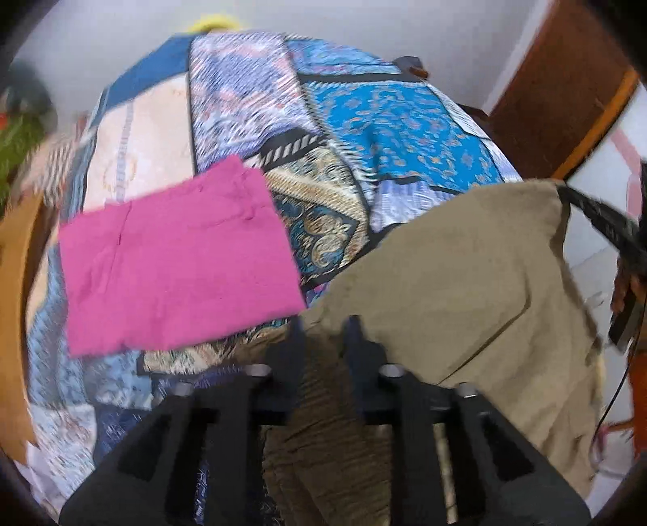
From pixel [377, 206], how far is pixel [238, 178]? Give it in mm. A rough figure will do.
130 mm

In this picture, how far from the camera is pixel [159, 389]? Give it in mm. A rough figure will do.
155 mm

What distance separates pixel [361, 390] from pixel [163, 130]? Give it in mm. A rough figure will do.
335 mm

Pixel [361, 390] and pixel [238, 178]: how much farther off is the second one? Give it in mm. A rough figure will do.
142 mm

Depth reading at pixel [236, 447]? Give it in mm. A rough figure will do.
45 mm

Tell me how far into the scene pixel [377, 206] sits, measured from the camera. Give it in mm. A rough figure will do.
181 mm

